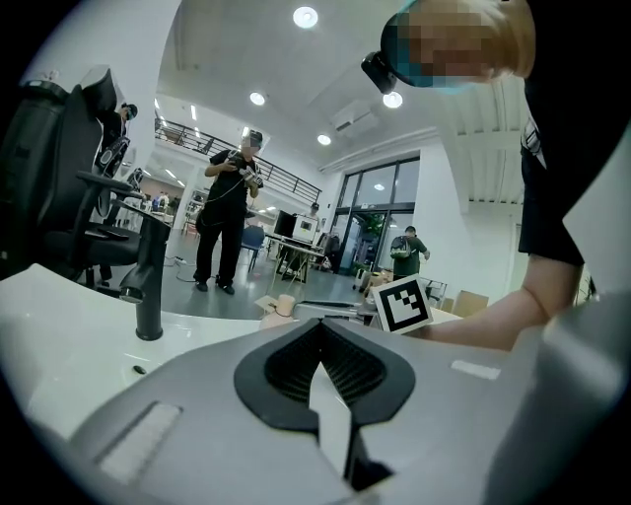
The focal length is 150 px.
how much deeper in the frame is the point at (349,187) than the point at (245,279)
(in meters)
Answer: 4.04 m
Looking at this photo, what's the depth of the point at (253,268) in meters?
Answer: 2.65 m
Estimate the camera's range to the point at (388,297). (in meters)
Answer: 0.18 m
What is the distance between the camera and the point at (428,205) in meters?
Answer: 3.07 m
